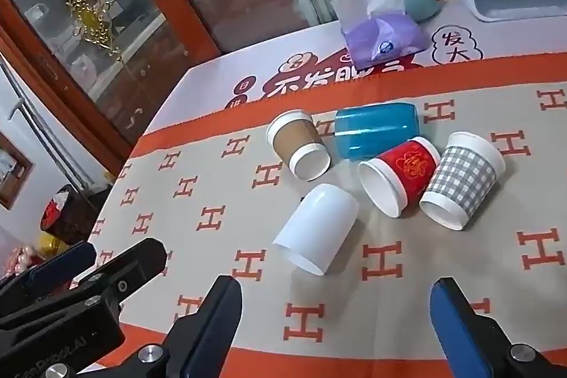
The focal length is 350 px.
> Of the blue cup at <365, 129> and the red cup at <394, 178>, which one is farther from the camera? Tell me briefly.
The farther one is the blue cup.
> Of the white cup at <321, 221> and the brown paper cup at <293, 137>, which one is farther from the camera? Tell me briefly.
The farther one is the brown paper cup.
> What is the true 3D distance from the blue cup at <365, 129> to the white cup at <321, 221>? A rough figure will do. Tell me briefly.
Around 6 inches.
